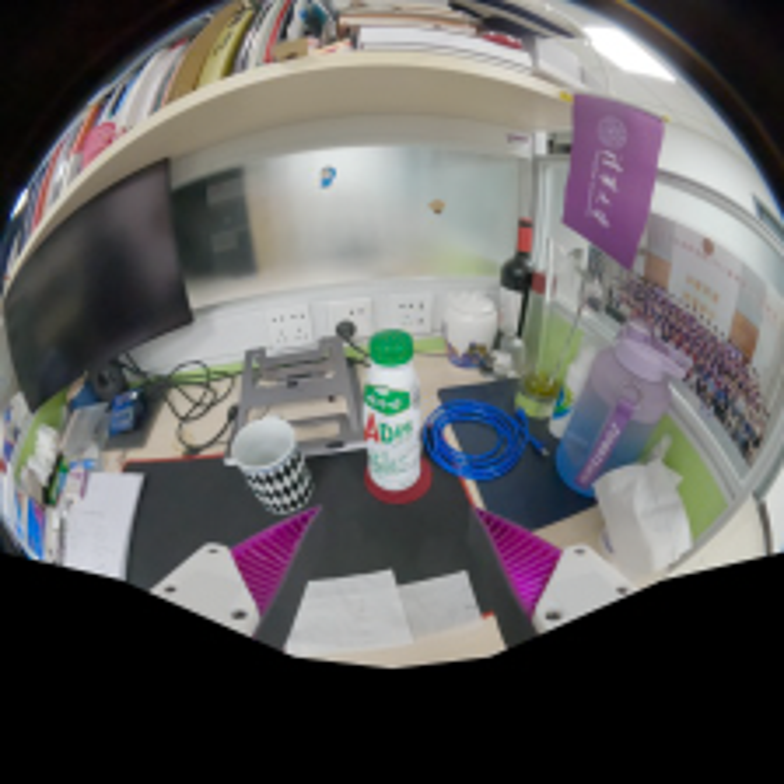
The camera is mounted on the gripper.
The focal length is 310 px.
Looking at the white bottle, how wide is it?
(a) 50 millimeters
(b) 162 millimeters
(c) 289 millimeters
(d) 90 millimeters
a
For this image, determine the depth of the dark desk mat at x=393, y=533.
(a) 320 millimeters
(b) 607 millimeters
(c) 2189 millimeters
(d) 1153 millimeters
a
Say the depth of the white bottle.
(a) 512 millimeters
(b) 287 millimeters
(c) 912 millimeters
b
